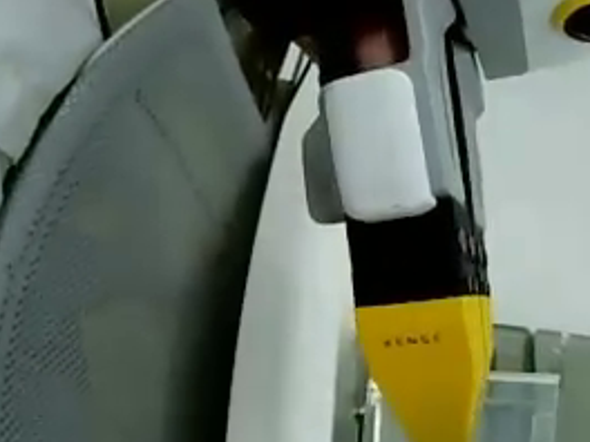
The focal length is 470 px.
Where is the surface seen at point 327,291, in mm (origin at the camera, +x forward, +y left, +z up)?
(331, -22, -49)

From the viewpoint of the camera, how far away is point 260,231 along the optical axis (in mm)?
344

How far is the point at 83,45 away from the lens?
0.204m

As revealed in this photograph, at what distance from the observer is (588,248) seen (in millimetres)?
371

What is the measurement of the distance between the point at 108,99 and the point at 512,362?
30.2 centimetres

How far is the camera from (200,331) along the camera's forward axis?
0.326 meters

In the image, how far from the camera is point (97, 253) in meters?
0.249

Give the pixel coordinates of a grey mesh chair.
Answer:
[121, 329]

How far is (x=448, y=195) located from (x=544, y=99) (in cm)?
44.0

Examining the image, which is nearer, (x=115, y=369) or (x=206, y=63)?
(x=115, y=369)

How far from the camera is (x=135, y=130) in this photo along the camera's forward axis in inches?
10.08

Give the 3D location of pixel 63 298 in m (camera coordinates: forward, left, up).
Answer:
(0.227, 0.125, -0.036)

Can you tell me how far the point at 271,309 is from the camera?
32.2cm

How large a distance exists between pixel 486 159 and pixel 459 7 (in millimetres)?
308

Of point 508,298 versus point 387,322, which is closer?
point 387,322

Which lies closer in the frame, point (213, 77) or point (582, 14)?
point (582, 14)

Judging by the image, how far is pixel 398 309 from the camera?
9.9 centimetres

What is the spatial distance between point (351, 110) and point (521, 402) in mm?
272
